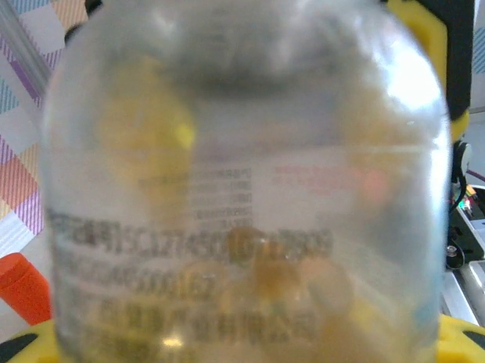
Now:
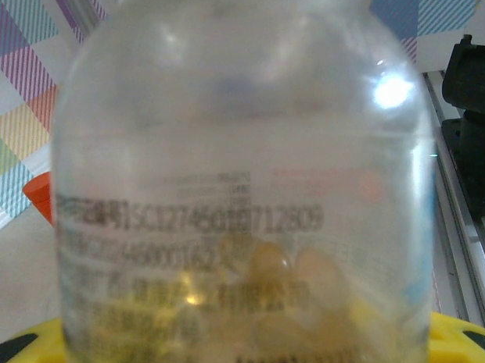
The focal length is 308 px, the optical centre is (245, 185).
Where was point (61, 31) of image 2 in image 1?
[22, 102]
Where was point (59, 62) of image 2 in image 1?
[19, 132]
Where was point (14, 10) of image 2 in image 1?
out of view
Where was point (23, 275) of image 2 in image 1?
out of view
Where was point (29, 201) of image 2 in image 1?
out of view
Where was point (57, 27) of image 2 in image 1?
[18, 99]
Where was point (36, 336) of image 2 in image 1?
on the gripper
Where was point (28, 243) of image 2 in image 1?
out of view
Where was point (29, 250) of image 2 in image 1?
out of view
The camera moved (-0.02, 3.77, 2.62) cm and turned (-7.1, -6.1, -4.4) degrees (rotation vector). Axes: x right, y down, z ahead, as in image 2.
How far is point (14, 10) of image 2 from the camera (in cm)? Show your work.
Same point in image 1: out of view, so can't triangulate
Estimated depth ≈ 62.1 cm
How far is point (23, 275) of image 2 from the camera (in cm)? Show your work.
Same point in image 1: out of view, so can't triangulate
Estimated depth ≈ 45.3 cm
